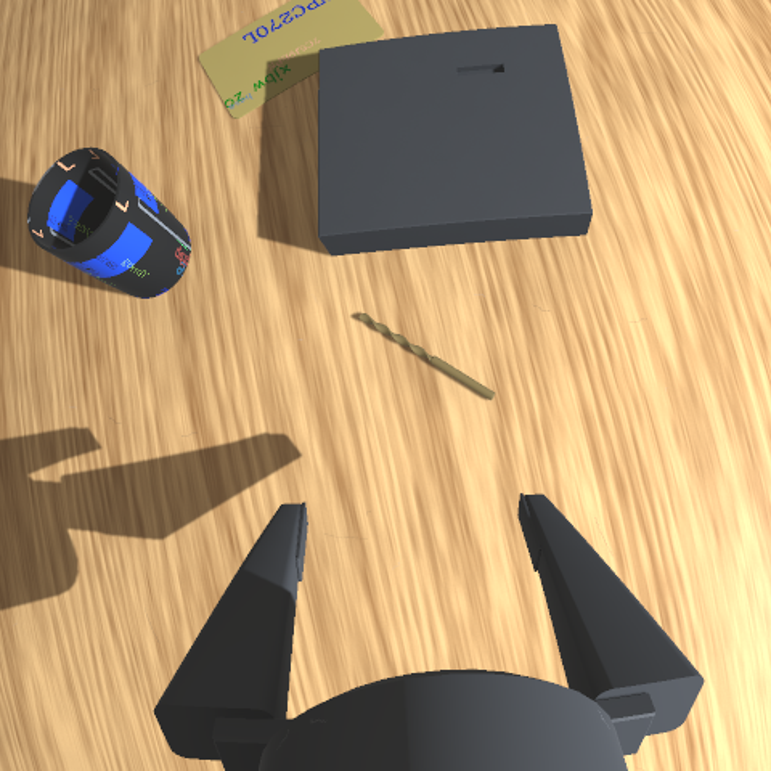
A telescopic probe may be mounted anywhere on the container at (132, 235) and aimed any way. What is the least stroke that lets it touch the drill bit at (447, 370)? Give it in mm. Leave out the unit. 86
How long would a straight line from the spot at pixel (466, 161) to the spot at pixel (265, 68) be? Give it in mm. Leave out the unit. 126
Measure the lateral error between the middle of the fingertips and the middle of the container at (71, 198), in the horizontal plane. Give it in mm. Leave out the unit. 173
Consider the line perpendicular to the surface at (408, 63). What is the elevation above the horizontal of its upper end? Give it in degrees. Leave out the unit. 90
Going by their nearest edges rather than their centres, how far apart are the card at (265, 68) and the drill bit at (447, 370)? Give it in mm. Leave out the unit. 121
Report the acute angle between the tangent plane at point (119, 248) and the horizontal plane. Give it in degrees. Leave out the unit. 89
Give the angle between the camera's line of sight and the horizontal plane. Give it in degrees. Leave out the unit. 76
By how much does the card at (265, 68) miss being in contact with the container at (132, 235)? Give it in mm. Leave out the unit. 58
